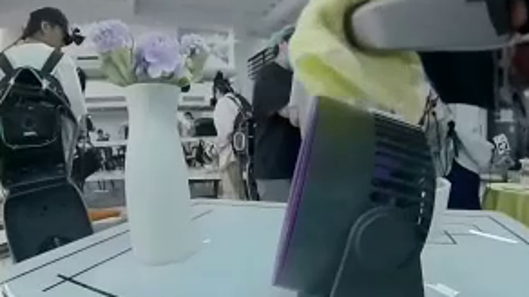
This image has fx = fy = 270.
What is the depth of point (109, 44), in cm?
26.6
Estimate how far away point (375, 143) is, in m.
0.150
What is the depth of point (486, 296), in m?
0.251
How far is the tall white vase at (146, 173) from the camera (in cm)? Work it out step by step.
Actual size ~ 8.0 cm
Endpoints: (125, 176), (185, 170)
Size in pixels = sqrt((185 - 125)**2 + (176 - 170)**2) = 60 px
Distance = focal length * actual size / size in pixels = 270 * 8.0 / 60 = 36.0 cm
